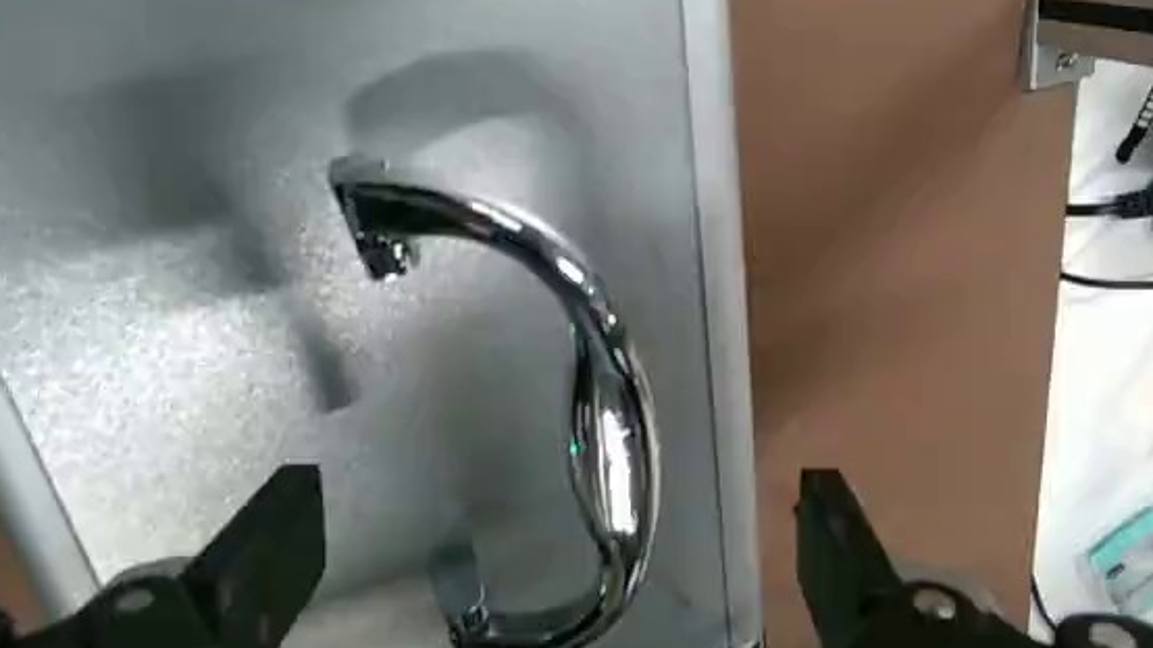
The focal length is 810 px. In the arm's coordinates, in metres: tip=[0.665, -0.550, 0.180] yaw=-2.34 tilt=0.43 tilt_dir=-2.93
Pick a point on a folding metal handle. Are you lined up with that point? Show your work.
Folding metal handle: pixel (587, 396)
Spot straight below the gripper: (539, 424)
Offset right in the image ≈ 0.007 m
Offset up in the image ≈ 0.013 m
Image right, in the arm's axes = (cos(yaw), sin(yaw)) = (cos(-2.34), sin(-2.34)) = (-0.696, -0.718)
Image up, in the arm's axes = (-sin(yaw), cos(yaw)) = (0.718, -0.696)
Move = offset right × image right + offset up × image up = 0.007 × (-0.696, -0.718) + 0.013 × (0.718, -0.696) = (0.004, -0.014) m
Goal = tip + move = (0.665, -0.550) + (0.004, -0.014) = (0.669, -0.564) m
Distance to move = √(0.004² + (-0.014)²) = 0.015 m
Lined up (within 0.02 m)? 0.015 < 0.02, so yes
